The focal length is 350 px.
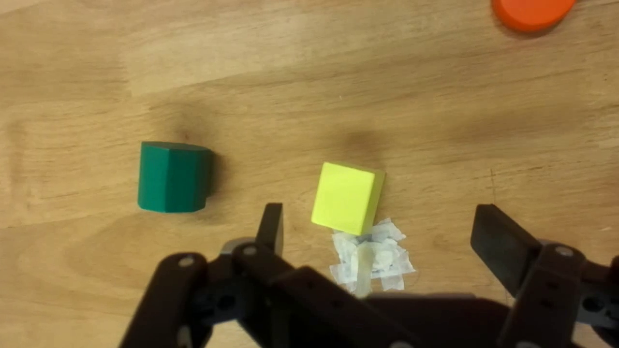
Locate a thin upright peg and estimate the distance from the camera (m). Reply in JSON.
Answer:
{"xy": [363, 270], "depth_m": 0.211}

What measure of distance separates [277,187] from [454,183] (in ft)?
0.346

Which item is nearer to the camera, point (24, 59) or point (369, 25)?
point (369, 25)

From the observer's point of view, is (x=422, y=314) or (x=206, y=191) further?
(x=206, y=191)

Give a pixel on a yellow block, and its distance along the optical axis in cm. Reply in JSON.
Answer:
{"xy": [343, 197], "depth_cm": 18.5}

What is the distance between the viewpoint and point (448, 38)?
195 millimetres

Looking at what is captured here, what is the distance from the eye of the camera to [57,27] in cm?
24.6

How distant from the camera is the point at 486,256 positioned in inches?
5.87

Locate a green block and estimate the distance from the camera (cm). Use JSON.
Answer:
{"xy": [173, 177], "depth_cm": 19.9}

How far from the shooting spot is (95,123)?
24.7cm

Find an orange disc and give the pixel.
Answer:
[532,11]

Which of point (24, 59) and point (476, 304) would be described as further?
point (24, 59)

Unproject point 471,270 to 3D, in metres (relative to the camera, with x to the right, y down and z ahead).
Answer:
(0.092, 0.055, 0.205)

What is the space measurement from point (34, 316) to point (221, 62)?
0.247 meters

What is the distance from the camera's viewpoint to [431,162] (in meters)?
0.203

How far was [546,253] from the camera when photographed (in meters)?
0.115

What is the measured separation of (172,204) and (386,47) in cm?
15.1

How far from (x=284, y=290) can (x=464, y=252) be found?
151mm

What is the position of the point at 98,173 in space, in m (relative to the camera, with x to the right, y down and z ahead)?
(-0.150, -0.002, 0.251)

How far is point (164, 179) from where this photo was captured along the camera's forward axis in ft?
0.649

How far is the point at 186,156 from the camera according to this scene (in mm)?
201
